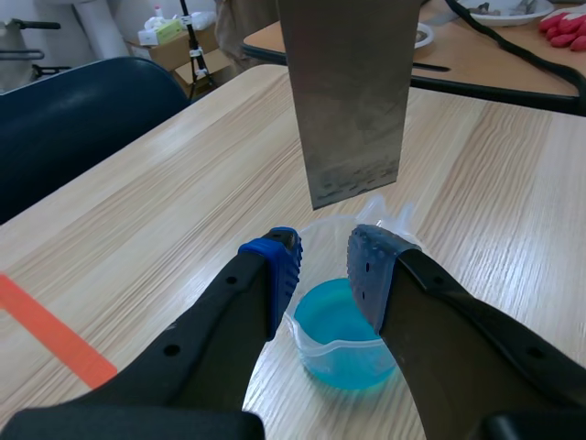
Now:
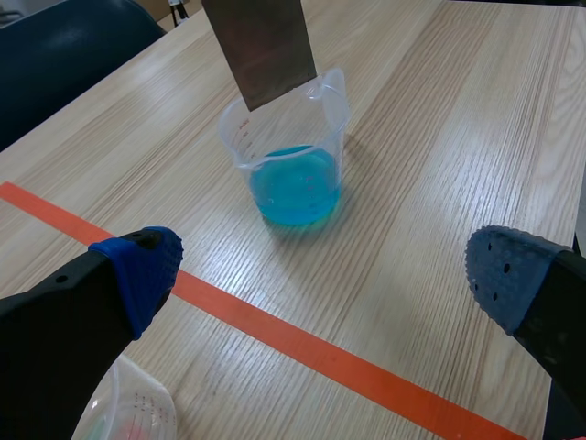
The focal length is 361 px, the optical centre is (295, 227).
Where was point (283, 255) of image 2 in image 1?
[334, 427]
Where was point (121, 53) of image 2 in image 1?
[142, 120]
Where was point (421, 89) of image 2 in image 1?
[480, 206]
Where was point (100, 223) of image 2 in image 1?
[101, 347]
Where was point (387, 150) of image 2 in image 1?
hidden
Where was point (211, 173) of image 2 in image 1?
hidden
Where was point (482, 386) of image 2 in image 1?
out of view
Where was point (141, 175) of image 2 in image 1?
[156, 283]
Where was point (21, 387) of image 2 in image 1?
on the gripper
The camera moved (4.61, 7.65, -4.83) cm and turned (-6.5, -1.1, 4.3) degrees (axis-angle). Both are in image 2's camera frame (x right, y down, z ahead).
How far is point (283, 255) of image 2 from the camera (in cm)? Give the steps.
Same point in image 1: (334, 427)
Lens distortion: small
Corrected for the turn = (334, 427) rotated by (6.5, 1.1, -4.3) degrees = (351, 373)
Parallax in y = 373 - 255 = 118 px
Pixels from centre = 373 - 227 = 146 px
Depth = (focal length * move down - pixels from centre * move ahead) / parallax = (361 * 7.65 - 146 * (-4.83)) / 118 = (2761.65 - (-705.18)) / 118 = 3466.83 / 118 = 29.4 cm
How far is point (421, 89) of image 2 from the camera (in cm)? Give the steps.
Same point in image 1: (480, 206)
Lens distortion: small
Corrected for the turn = (480, 206) rotated by (6.5, 1.1, -4.3) degrees = (488, 150)
Parallax in x = 488 - 421 = 67 px
Pixels from centre = 488 - 295 = 193 px
Depth = (focal length * move right - pixels from centre * move ahead) / parallax = (361 * 4.61 - 193 * (-4.83)) / 67 = (1664.21 - (-932.19)) / 67 = 2596.4 / 67 = 38.8 cm
